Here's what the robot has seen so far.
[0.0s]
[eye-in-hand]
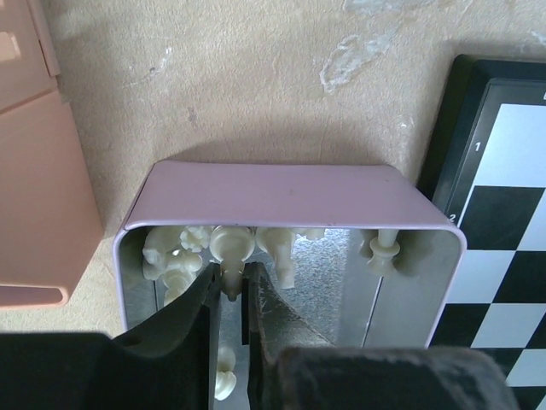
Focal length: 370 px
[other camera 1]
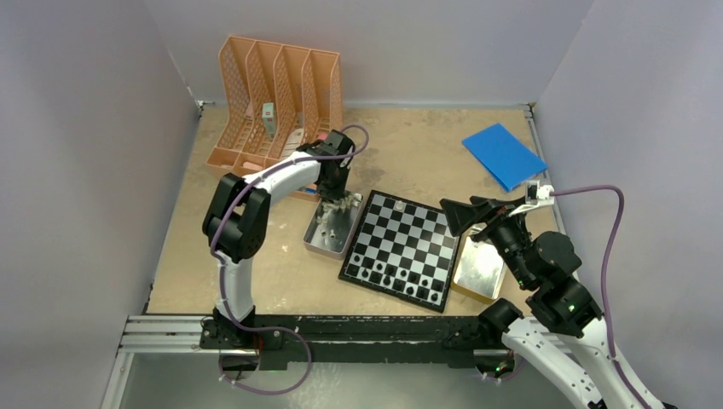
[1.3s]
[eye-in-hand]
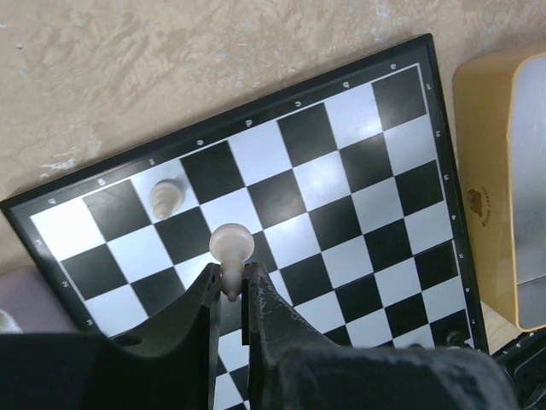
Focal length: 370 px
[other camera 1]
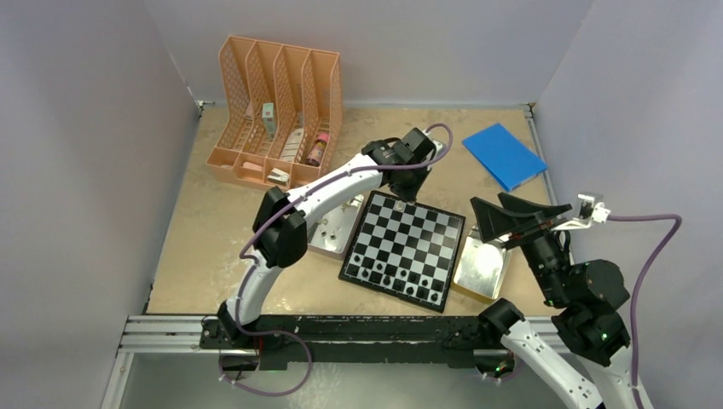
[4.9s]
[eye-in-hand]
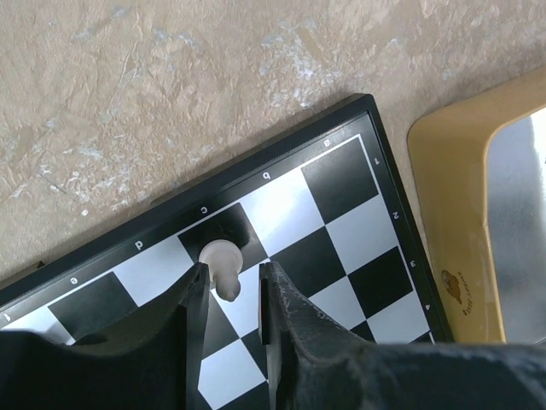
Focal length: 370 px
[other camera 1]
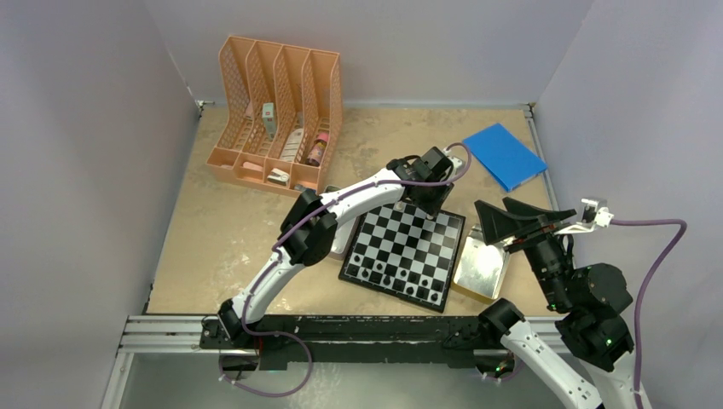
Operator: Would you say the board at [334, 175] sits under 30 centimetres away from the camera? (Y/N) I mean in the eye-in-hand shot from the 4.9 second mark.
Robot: Y
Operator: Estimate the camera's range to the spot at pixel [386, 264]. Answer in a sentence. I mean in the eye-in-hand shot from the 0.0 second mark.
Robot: The estimated depth of the spot at pixel [386, 264] from the camera is 16.9 centimetres.
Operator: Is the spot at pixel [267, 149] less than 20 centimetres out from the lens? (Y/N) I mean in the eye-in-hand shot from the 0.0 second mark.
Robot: Y
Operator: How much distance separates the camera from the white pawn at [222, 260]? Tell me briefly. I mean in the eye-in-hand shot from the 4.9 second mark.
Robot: The depth of the white pawn at [222, 260] is 15.3 centimetres.
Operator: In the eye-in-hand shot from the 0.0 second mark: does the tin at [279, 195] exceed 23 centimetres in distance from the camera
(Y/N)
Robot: N
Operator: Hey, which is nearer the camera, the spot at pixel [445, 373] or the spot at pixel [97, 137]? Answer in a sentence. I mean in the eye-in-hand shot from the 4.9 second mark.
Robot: For the spot at pixel [445, 373] versus the spot at pixel [97, 137], closer to the camera is the spot at pixel [445, 373].
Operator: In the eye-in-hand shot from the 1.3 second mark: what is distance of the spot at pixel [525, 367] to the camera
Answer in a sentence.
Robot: From the lens, the spot at pixel [525, 367] is about 33.5 centimetres away.
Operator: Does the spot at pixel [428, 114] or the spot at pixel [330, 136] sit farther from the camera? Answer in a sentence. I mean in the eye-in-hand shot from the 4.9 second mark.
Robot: Checking the spot at pixel [428, 114] against the spot at pixel [330, 136], the farther from the camera turns out to be the spot at pixel [428, 114].
